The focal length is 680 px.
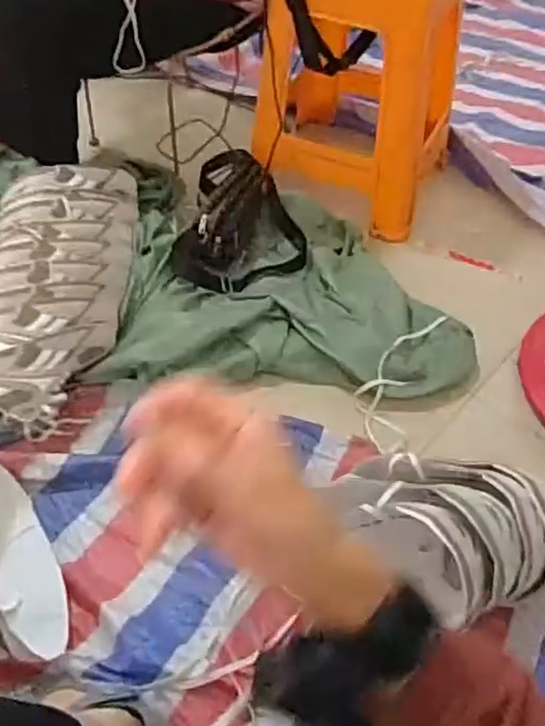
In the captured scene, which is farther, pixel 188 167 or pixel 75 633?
pixel 188 167

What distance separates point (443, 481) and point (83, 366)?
1.873ft

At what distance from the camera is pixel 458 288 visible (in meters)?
1.329

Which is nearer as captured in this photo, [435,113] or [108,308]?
[108,308]

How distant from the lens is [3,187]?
122.4 cm

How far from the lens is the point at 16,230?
1.103 m

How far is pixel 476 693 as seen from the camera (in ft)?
1.135

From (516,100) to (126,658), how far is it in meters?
1.574

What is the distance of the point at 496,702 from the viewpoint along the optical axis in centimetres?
35.0

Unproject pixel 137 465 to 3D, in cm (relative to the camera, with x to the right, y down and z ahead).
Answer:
(-6.1, 4.6, 31.5)

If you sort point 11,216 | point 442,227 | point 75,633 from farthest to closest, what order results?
point 442,227, point 11,216, point 75,633

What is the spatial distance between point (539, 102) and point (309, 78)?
22.98 inches

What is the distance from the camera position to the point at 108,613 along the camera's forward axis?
2.803ft

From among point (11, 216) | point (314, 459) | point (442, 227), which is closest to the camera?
point (314, 459)

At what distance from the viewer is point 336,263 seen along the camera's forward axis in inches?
48.41

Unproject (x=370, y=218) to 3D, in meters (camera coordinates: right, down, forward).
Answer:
(0.197, -0.289, 1.353)

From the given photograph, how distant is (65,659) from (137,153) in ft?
3.773

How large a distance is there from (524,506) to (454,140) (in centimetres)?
95.9

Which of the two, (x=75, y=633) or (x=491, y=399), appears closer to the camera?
(x=75, y=633)

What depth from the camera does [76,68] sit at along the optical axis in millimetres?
1220

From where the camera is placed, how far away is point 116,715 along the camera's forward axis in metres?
0.710

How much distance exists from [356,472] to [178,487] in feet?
2.143

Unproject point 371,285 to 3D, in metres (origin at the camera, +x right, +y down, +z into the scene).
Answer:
(0.175, -0.137, 1.190)
